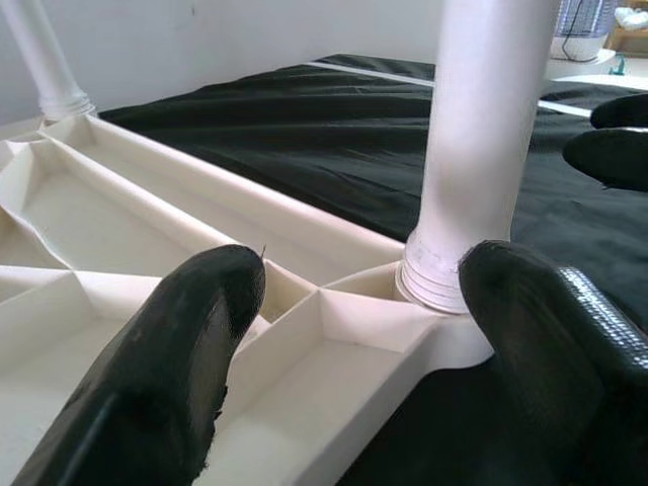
depth offset the surface at (x=52, y=101) relative to the surface at (x=440, y=301): 278 mm.
the surface at (x=450, y=206) distance from lens: 170 mm.
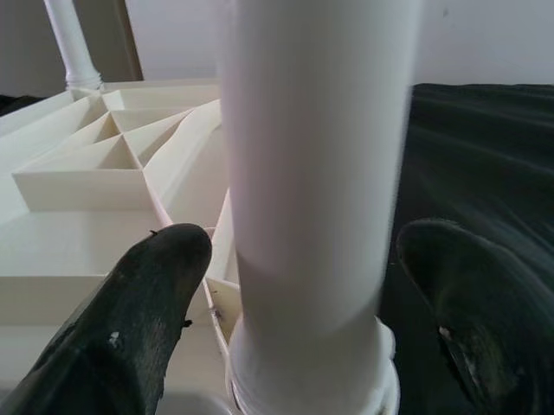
depth offset the surface at (x=19, y=203) relative to the surface at (x=121, y=341): 210 mm.
the surface at (x=265, y=336) distance from lens: 81 mm.
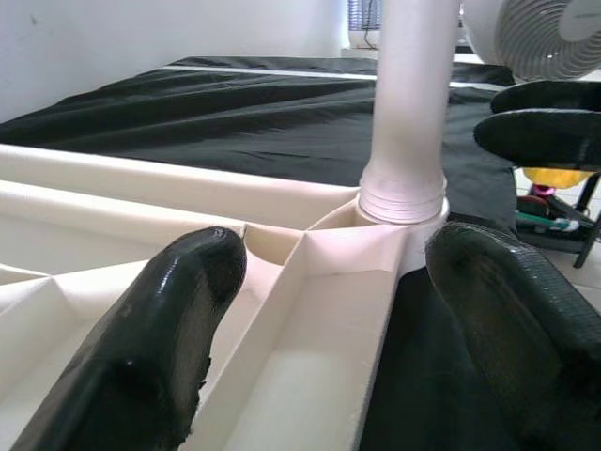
depth offset the surface at (x=271, y=247) relative to the surface at (x=531, y=352): 169 mm.
the surface at (x=406, y=91) distance from lens: 198 mm.
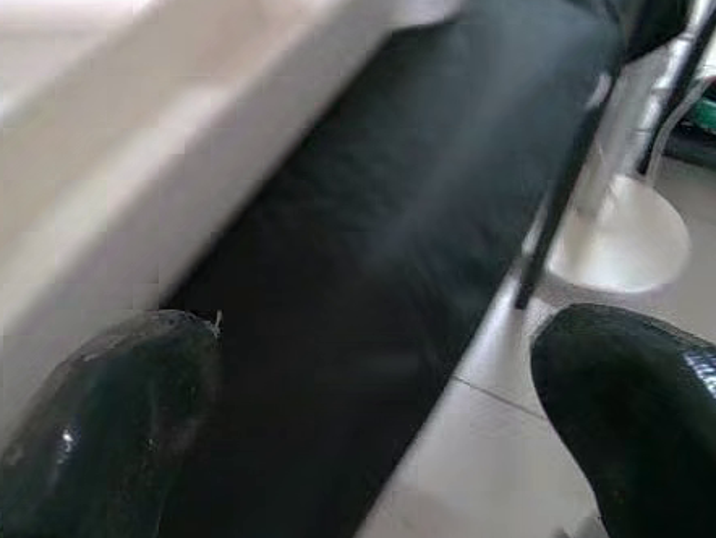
depth offset the surface at (x=339, y=525) relative to the surface at (x=614, y=409): 59 mm.
the surface at (x=397, y=83) distance from lens: 246 mm.
